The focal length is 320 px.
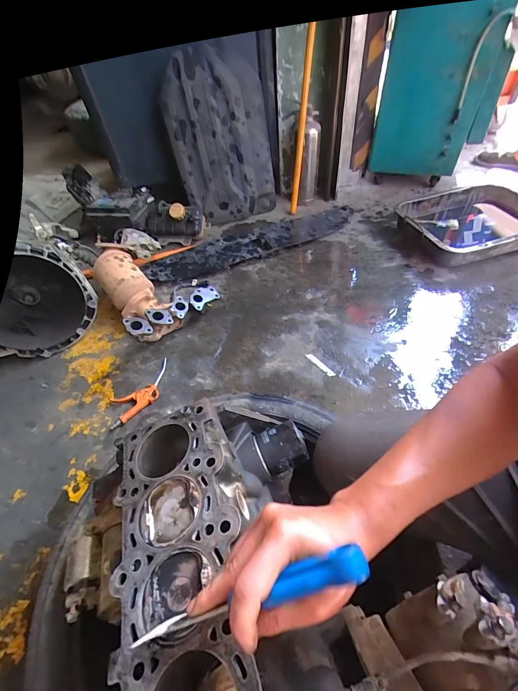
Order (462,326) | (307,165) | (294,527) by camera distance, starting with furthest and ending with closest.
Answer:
(307,165) > (462,326) > (294,527)

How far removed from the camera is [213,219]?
1496 millimetres

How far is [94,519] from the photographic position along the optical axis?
1.671 feet

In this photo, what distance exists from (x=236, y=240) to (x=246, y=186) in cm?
26.7

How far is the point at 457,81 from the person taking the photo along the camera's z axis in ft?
4.339

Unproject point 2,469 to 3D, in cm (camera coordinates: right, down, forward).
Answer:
(-64.3, 31.0, 80.0)

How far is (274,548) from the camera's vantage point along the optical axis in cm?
23.4

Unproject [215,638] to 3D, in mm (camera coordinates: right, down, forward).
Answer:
(-36, 246, 268)

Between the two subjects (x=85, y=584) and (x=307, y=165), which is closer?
(x=85, y=584)

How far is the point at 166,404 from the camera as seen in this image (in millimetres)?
871

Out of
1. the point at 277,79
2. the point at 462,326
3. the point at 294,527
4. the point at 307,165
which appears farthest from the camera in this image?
the point at 307,165

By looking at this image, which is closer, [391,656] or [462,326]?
[391,656]

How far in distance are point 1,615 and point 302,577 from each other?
2.382 ft

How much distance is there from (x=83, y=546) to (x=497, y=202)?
1807 millimetres

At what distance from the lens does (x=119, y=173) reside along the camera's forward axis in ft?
4.865

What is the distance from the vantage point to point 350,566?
0.215m

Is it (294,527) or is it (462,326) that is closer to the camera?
(294,527)

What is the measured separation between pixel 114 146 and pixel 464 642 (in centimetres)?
175.4

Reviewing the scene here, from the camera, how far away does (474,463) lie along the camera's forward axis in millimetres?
306

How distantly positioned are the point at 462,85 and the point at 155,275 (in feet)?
5.089

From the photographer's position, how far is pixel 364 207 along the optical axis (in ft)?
5.034

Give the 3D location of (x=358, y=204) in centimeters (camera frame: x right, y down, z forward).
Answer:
(48.8, -69.2, 156.4)

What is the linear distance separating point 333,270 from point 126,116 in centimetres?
98.3
